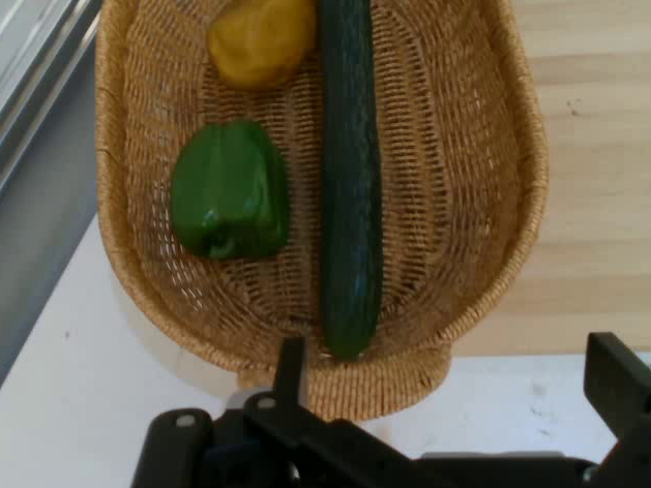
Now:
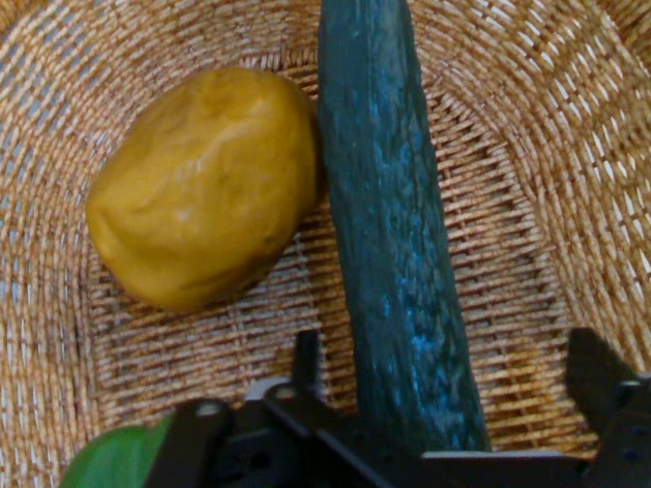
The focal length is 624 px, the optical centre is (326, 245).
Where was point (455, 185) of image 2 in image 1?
[391, 55]
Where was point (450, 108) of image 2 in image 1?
[395, 18]
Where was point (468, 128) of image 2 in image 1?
[403, 28]
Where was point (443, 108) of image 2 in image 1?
[391, 17]
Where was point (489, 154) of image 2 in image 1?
[411, 42]
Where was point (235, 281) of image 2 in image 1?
[271, 78]
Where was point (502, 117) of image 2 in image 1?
[421, 24]
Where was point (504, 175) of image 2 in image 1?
[417, 52]
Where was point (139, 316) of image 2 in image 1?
[220, 107]
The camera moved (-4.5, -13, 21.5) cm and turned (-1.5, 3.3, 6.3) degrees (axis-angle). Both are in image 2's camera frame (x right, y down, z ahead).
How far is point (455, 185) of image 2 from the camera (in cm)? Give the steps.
Same point in image 1: (391, 55)
Lens distortion: small
Without the rotation = (391, 55) rotated by (1.5, -3.3, -6.3) degrees = (333, 34)
Parallax in y = 34 − 185 = -151 px
Pixels from centre = 34 − 245 = -211 px
Depth = (focal length × move down − pixels from centre × move ahead) / parallax = (624 × (-13) − (-211) × 21.5) / (-151) = (-8112 − (-4536.5)) / (-151) = -3575.5 / (-151) = 23.7 cm
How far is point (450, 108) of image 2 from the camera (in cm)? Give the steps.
Same point in image 1: (395, 18)
Lens distortion: small
Without the rotation = (395, 18) rotated by (1.5, -3.3, -6.3) degrees = (333, -4)
Parallax in x = 333 − 450 = -117 px
Pixels from centre = 333 − 326 = 7 px
Depth = (focal length × move right − pixels from centre × move ahead) / parallax = (624 × (-4.5) − 7 × 21.5) / (-117) = (-2808 − 150.5) / (-117) = -2958.5 / (-117) = 25.3 cm
